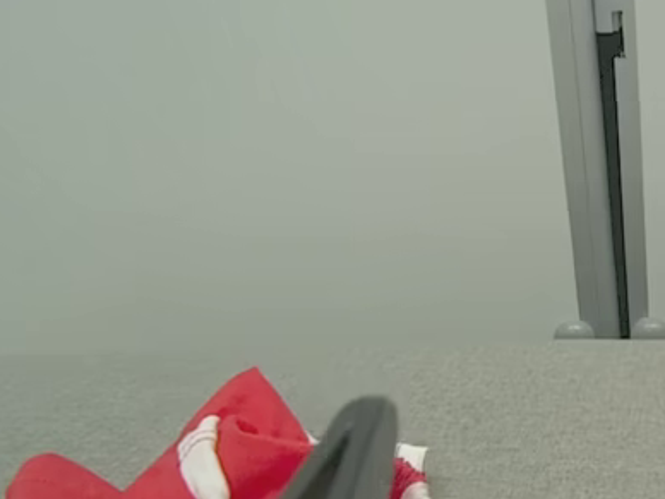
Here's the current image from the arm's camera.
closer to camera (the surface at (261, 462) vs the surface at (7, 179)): the surface at (261, 462)
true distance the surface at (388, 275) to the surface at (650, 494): 20.7 inches
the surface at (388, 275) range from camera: 31.5 inches
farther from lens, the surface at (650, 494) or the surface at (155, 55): the surface at (155, 55)
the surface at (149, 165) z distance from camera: 34.1 inches
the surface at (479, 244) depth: 29.5 inches
